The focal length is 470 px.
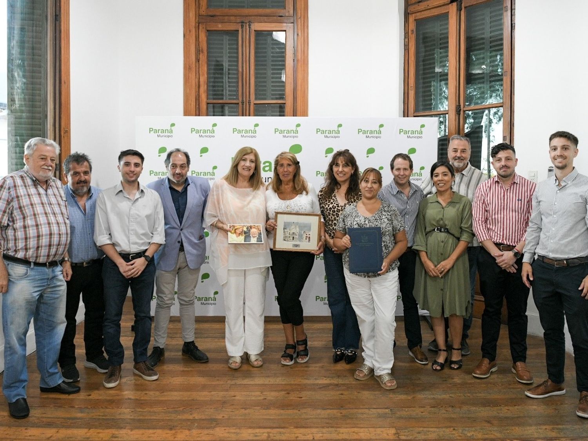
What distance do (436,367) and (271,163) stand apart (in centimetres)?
232

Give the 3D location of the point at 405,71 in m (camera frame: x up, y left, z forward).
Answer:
(1.69, -1.26, 5.31)

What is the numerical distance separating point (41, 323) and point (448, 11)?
475 cm

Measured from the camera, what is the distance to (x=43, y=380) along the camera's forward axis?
114 inches

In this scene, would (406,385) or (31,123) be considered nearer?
(406,385)

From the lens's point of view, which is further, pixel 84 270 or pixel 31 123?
pixel 31 123

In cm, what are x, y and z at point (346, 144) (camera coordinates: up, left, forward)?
(72, -50, 443)

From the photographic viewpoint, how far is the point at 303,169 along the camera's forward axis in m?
4.44

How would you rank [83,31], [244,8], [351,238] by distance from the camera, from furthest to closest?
[244,8] > [83,31] > [351,238]

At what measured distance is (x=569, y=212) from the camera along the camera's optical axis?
266 centimetres

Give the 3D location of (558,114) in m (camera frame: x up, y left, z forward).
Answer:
(0.91, -2.28, 4.04)

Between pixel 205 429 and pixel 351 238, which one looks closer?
pixel 205 429

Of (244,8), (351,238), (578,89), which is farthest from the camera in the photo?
(244,8)

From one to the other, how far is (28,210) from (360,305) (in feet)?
6.86

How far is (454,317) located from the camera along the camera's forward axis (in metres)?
3.30

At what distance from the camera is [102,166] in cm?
500

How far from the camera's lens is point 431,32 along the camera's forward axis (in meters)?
5.15

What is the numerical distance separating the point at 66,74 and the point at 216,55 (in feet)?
6.03

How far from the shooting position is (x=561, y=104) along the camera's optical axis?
4.01 metres

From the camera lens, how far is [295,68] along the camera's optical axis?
5484 mm

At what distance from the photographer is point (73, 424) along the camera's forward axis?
253cm

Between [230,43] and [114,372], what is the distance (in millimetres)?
4001

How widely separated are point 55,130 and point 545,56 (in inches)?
175
